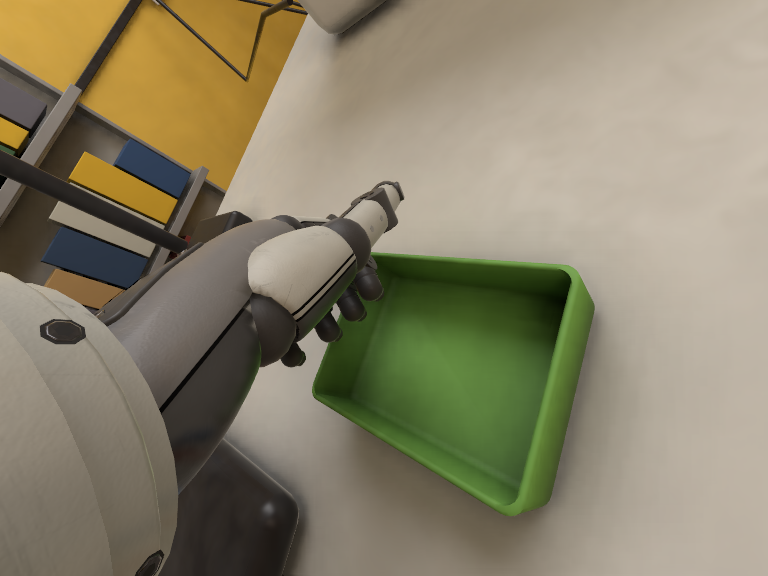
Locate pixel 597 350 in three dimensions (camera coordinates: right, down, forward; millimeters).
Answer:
(89, 26, 138)

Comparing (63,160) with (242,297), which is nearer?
(242,297)

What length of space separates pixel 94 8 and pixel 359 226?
195.0cm

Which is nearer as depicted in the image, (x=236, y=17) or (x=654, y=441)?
(x=654, y=441)

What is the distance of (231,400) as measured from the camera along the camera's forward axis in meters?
0.061

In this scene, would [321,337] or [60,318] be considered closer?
[60,318]

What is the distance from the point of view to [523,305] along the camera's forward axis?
16.1cm

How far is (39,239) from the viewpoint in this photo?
3.555 feet

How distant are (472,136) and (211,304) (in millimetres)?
222

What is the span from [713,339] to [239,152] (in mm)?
1963

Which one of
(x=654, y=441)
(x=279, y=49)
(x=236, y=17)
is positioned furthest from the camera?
(x=279, y=49)

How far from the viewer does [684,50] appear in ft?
0.531

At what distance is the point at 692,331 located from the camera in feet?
0.399

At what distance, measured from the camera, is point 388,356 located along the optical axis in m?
0.202

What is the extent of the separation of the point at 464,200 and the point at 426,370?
0.111 metres

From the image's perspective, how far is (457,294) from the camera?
0.187 metres

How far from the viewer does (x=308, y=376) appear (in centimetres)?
24.5

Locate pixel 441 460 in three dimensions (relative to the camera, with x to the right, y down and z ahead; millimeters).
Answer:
(24, 71, 137)

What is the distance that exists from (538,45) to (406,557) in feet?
1.029

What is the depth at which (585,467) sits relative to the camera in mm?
126

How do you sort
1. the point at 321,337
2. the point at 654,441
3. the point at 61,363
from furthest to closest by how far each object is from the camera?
the point at 321,337 > the point at 654,441 > the point at 61,363

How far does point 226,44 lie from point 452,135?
197.8 cm

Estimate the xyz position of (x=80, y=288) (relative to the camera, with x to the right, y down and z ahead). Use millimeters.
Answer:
(-964, 2, 1051)
